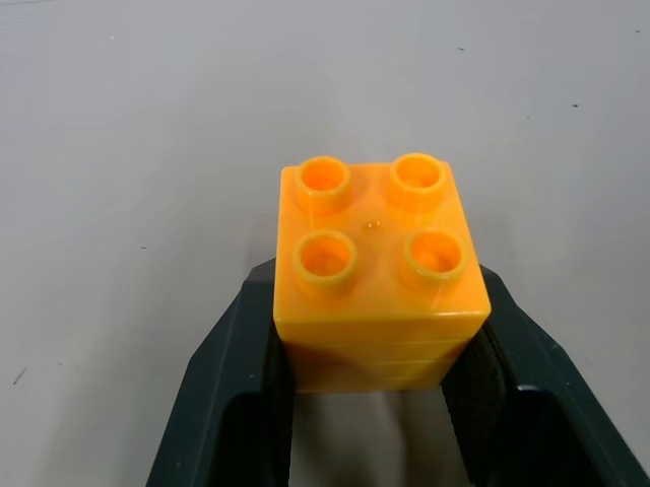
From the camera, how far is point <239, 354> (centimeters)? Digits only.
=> 6.1
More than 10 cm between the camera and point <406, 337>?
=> nope
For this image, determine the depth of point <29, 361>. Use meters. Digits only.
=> 0.094
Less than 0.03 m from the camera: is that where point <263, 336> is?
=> nope
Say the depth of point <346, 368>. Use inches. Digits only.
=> 3.0
